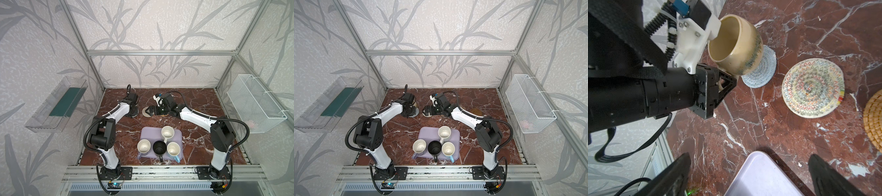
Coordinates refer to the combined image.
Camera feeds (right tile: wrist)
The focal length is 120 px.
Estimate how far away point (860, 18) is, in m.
0.206
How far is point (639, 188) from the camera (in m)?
0.539
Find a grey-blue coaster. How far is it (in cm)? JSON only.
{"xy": [763, 71], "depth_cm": 29.4}
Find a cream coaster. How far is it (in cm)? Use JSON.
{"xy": [812, 87], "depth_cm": 22.0}
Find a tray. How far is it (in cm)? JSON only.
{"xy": [762, 178], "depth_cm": 24.0}
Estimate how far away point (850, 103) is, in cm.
18.9
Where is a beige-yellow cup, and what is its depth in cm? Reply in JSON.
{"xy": [738, 44], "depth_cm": 19.0}
